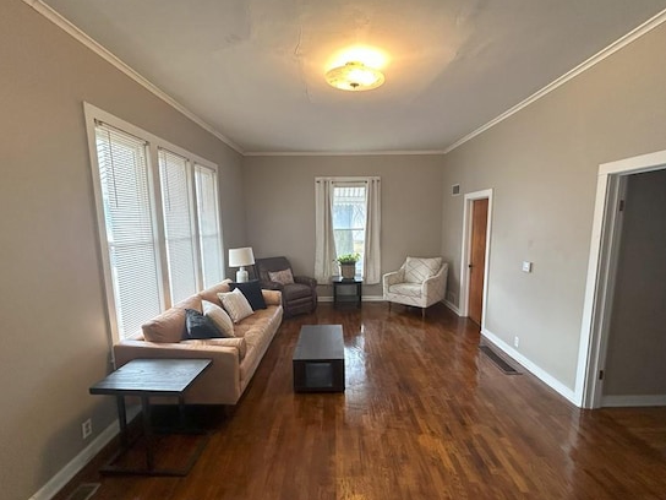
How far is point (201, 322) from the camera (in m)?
2.99
